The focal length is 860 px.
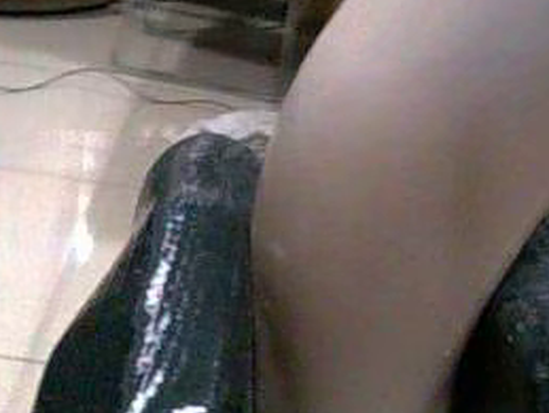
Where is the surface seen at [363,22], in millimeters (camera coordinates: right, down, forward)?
(7, -14, 65)

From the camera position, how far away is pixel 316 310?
69 mm

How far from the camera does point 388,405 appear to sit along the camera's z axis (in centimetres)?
7.2

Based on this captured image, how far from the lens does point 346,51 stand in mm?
66

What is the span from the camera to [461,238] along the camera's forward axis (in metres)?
0.065

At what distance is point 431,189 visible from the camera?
0.207 feet

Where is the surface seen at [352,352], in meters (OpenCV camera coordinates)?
(0.006, 0.011, 0.069)

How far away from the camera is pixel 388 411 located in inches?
2.84

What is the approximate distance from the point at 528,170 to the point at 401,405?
0.022 m

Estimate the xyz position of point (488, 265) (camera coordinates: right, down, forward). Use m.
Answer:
(0.016, 0.004, 0.067)

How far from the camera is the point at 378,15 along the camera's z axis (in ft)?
0.210

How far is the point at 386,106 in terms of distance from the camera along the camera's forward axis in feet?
0.204

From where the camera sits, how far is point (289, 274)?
0.070m
